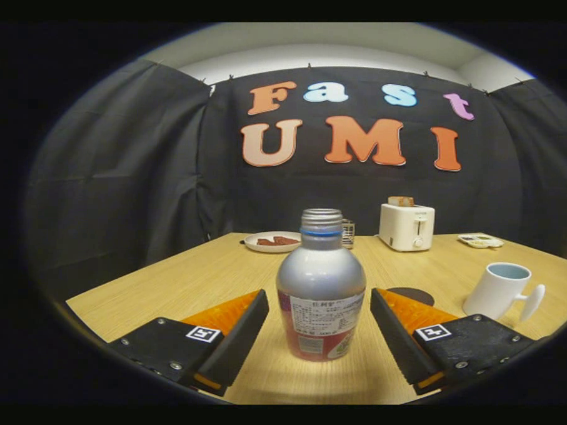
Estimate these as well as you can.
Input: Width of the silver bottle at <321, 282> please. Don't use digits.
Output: Sixty-five millimetres
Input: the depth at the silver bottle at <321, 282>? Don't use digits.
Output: One hundred twenty-nine millimetres
